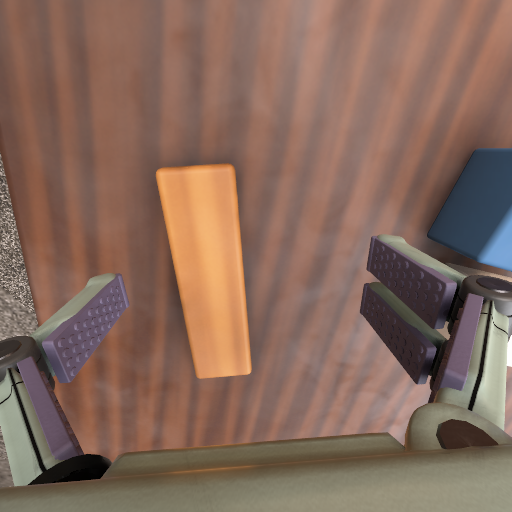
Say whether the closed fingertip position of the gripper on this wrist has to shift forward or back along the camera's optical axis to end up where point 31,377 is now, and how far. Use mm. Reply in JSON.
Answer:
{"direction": "back", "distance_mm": 62}

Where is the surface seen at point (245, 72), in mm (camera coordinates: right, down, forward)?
(-6, -98, 136)

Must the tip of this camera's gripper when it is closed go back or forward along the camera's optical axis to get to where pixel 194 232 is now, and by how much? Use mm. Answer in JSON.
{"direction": "forward", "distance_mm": 25}

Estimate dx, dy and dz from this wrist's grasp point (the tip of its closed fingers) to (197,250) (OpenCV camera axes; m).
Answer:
(-0.032, -0.017, 0.030)

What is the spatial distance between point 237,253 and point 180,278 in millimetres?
41

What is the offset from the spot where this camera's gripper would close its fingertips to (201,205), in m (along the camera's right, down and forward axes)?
(-0.028, -0.043, 0.019)

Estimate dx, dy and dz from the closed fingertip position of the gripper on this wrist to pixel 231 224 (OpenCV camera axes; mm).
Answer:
(-11, -32, 25)

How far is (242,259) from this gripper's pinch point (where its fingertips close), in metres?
0.04

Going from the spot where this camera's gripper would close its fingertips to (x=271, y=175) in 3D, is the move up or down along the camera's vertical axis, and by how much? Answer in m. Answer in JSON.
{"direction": "up", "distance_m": 0.063}

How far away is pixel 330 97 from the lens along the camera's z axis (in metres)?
0.14

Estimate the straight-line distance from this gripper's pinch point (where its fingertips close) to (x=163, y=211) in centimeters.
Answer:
6.7

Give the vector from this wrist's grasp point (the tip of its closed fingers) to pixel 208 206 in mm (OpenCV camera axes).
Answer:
(-24, -42, 20)

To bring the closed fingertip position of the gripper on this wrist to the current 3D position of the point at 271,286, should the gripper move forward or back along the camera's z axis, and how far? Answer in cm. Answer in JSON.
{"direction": "forward", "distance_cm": 5.8}

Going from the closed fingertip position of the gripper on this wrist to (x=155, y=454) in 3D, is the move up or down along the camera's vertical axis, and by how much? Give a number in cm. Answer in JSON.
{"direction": "down", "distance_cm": 1.7}

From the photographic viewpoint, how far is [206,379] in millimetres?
220

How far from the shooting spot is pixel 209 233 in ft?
0.51

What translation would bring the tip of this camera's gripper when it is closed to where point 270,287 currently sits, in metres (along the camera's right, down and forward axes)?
(0.015, 0.010, 0.058)

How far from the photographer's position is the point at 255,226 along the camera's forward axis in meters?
0.17

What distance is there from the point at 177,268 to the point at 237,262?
3.9 centimetres

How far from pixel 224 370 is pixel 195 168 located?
15.0 cm
